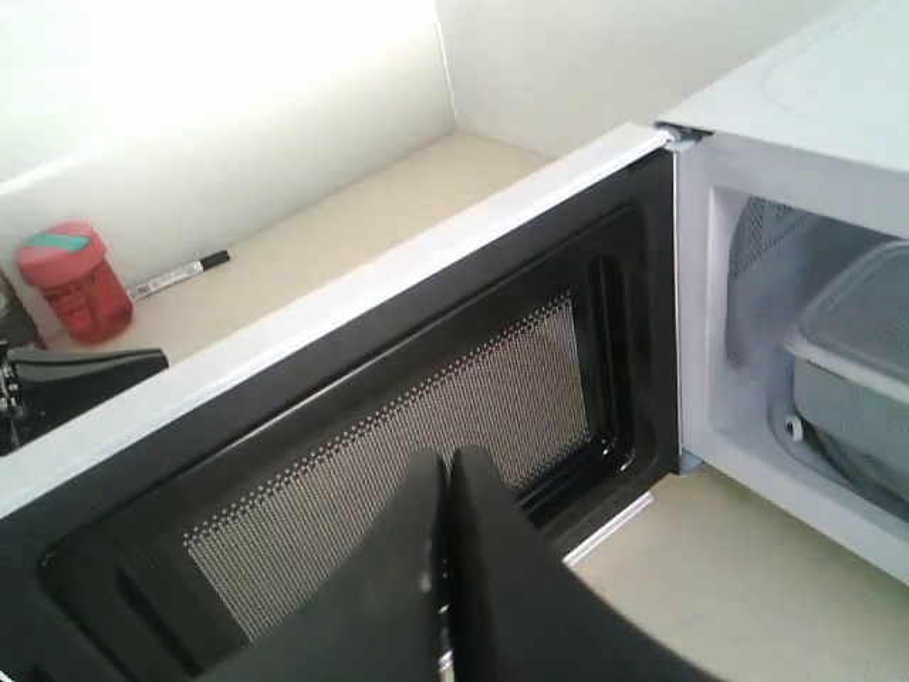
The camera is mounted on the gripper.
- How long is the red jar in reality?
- around 136 mm
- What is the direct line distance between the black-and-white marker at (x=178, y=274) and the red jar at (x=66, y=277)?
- around 159 mm
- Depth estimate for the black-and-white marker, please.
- around 906 mm
